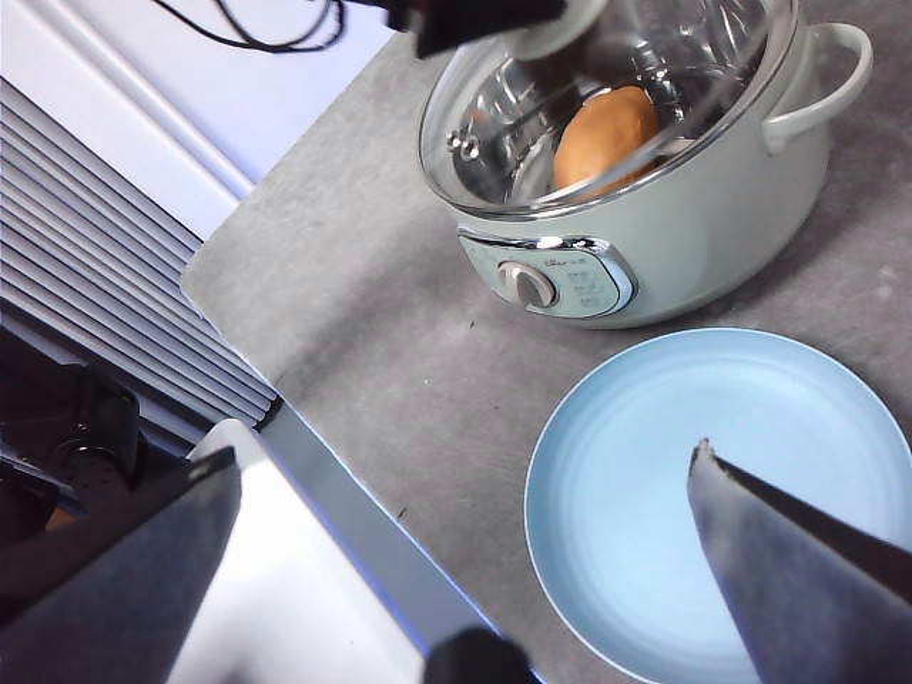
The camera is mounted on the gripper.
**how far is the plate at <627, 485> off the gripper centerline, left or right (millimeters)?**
96 millimeters to the right.

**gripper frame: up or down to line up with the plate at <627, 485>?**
Down.

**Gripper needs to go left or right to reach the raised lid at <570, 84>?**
Right.

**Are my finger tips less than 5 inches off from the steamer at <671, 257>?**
No.

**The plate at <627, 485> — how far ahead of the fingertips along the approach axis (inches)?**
~8.3 inches.

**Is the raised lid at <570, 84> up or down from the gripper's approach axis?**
Up.

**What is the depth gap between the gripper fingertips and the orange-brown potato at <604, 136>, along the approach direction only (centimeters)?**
~30.8 centimeters.

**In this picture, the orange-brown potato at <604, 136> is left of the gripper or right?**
Right.

